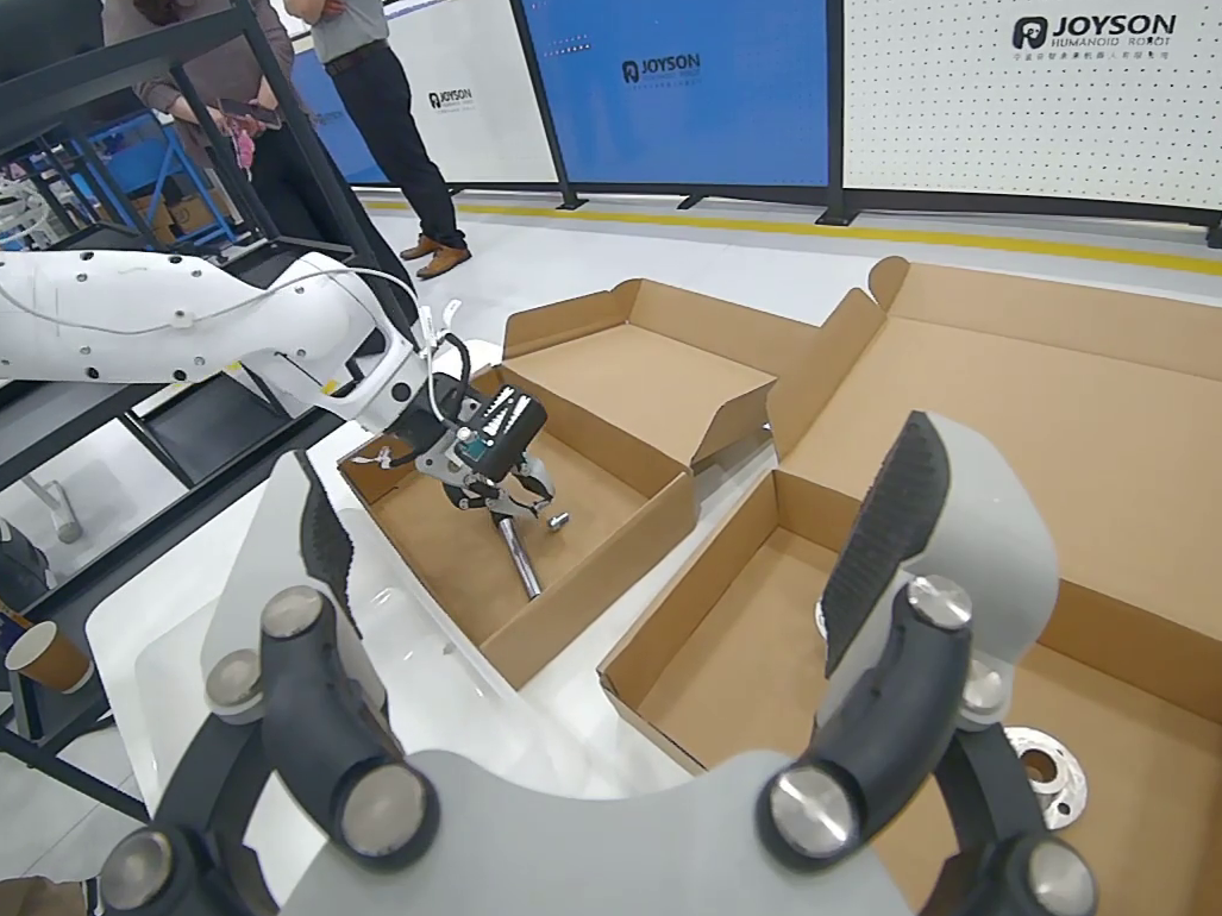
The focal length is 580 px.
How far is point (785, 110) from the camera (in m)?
2.021
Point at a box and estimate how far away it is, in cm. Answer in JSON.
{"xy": [644, 382], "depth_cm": 63.4}
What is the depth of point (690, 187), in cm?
242.4
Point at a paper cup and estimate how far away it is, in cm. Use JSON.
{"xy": [47, 657], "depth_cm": 66.1}
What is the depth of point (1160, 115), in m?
1.422
